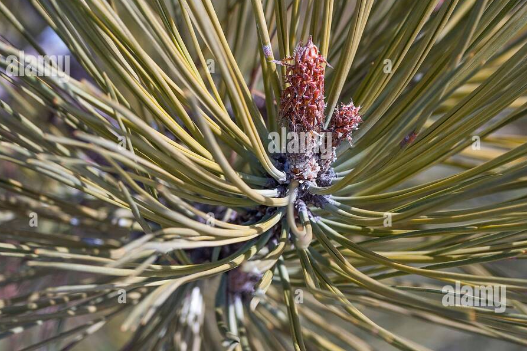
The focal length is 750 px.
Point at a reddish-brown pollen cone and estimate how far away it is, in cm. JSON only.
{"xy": [304, 89], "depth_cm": 19.2}
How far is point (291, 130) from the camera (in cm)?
19.9
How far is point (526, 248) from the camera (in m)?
0.185
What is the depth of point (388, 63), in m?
0.198
